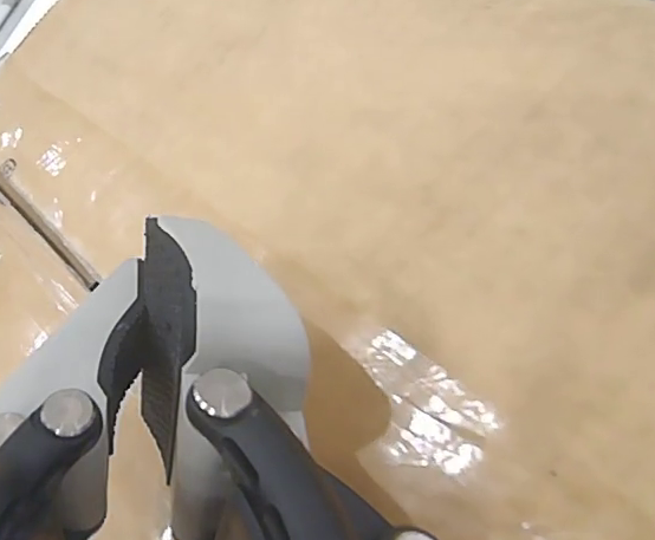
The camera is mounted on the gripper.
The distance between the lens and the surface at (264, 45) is 157 mm.
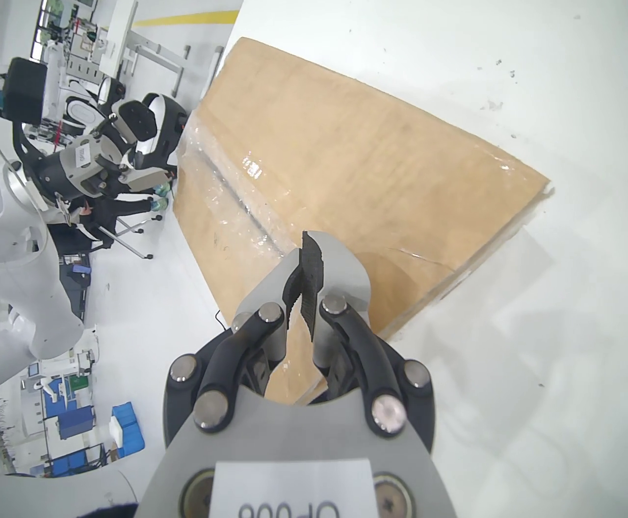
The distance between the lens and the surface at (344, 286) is 95 mm.
